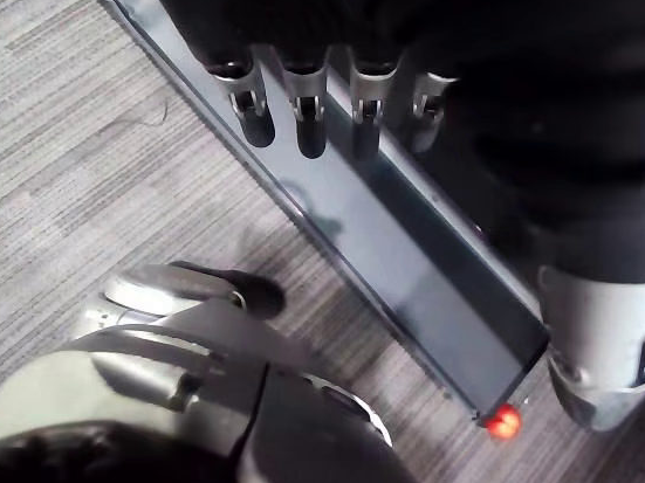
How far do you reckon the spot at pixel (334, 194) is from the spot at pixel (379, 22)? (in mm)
393 millimeters
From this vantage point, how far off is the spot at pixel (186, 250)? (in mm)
558 millimeters
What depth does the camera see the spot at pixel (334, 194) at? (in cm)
45.6 centimeters
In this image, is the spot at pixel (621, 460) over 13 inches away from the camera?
yes
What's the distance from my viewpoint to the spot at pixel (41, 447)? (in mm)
106 millimeters
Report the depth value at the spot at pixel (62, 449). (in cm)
10.7 centimeters
